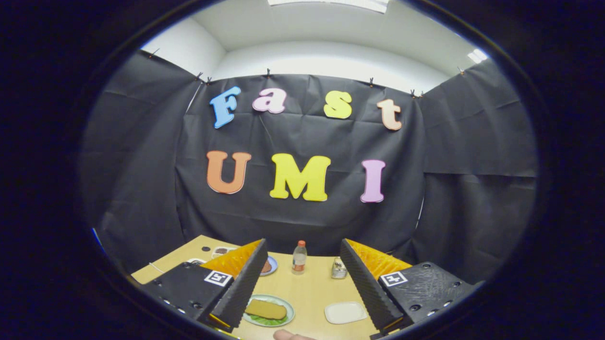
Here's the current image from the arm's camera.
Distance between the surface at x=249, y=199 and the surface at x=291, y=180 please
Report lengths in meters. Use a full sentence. The surface at x=291, y=180 lies at a distance from the surface at x=249, y=199 of about 0.305 m.
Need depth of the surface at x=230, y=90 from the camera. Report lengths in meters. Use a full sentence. The surface at x=230, y=90 lies at roughly 0.925 m from the camera.
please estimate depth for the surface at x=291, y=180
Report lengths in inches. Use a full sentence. The camera sees the surface at x=291, y=180 at a depth of 37.0 in.
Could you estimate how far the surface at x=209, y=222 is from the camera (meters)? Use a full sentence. The surface at x=209, y=222 sits 0.862 m from the camera.
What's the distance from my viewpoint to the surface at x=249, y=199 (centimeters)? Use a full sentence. Measured from the camera, the surface at x=249, y=199 is 93.0 cm away.
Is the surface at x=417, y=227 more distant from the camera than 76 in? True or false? False.
